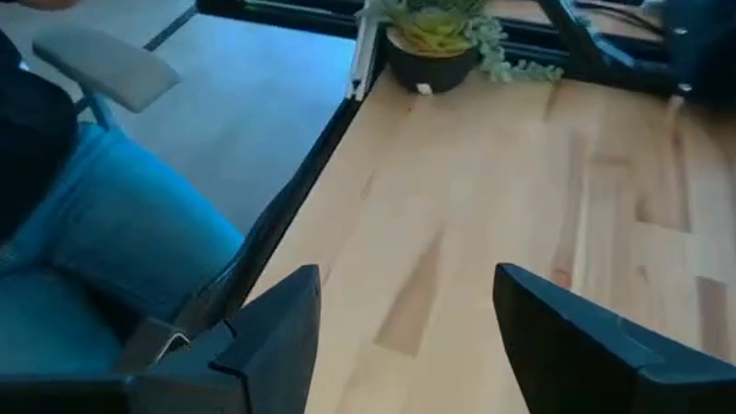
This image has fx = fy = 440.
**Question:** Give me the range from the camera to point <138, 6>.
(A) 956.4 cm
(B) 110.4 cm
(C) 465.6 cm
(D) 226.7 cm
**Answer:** (D)

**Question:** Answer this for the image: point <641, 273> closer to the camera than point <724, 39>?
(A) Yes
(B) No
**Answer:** (A)

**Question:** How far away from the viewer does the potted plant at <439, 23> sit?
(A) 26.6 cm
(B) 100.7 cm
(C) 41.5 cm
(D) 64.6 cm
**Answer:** (C)

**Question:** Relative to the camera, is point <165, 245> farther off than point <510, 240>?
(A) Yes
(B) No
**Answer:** (A)

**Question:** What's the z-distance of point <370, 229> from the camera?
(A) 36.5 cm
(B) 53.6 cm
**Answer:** (A)

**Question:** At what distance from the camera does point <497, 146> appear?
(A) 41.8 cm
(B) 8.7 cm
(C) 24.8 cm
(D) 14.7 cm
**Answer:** (A)

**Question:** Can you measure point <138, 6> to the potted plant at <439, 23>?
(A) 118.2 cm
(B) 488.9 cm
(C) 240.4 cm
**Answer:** (C)

